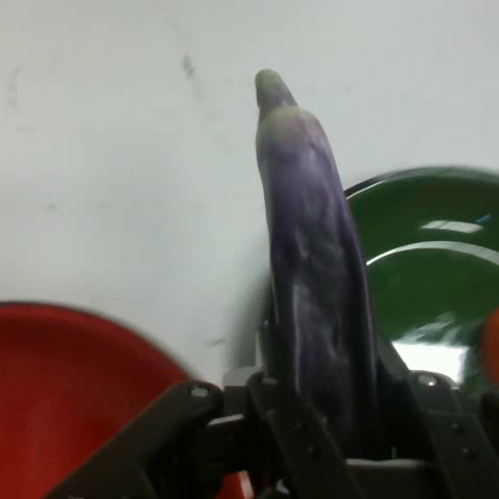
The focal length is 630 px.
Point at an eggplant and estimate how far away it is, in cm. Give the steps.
Position in the image: (317, 290)
Edge pixels: (272, 268), (363, 260)
Span in pixels = sqrt((363 - 272)**2 + (268 - 260)**2) = 91 px
Actual span ~ 2.4 cm
Depth = focal length * actual span / span in pixels = 630 * 2.4 / 91 = 16.6 cm
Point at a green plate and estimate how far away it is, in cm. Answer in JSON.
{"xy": [426, 218], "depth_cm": 37.1}
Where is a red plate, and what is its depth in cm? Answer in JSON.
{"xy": [21, 384], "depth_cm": 31.5}
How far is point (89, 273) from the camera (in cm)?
35.3
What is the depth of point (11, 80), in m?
0.416
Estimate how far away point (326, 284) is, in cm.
16.0
